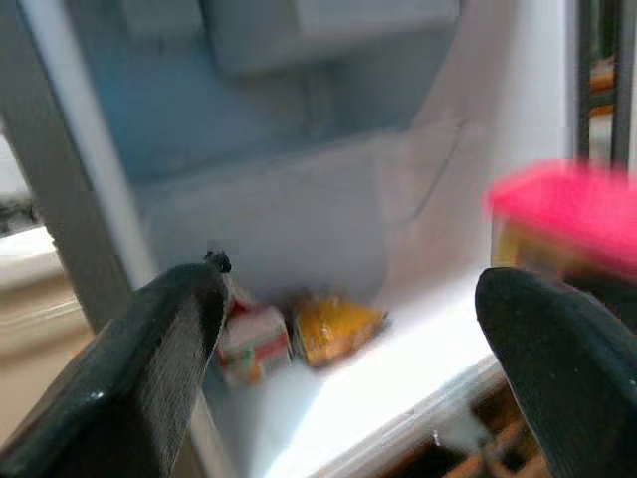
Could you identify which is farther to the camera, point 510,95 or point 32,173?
point 510,95

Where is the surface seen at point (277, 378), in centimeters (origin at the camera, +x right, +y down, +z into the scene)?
(-4.2, 12.7, 36.9)

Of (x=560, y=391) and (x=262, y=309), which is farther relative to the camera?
(x=262, y=309)

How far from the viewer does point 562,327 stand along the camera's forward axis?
2.81 inches

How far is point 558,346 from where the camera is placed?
7.2cm

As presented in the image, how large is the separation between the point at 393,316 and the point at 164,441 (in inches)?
14.96

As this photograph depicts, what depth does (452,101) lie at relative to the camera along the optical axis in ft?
1.483

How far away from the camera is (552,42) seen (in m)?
0.354

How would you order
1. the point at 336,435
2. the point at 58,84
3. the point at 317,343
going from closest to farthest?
the point at 58,84, the point at 336,435, the point at 317,343

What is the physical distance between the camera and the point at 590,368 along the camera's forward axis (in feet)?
0.214

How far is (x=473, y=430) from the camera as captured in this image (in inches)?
13.51

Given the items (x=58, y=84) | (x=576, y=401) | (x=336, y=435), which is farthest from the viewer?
(x=336, y=435)

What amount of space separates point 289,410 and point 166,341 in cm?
29.4

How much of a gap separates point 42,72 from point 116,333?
0.166m

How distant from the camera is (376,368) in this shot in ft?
1.185

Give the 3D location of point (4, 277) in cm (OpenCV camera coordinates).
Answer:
(-42.1, 4.9, 53.0)

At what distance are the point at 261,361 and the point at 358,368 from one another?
0.090 m

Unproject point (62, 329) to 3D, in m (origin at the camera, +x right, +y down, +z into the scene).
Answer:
(-0.378, 0.129, 0.582)

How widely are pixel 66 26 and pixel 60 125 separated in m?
0.042

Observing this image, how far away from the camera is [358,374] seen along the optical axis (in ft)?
1.171

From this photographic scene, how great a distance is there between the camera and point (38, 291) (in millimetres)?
556

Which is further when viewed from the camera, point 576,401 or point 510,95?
point 510,95
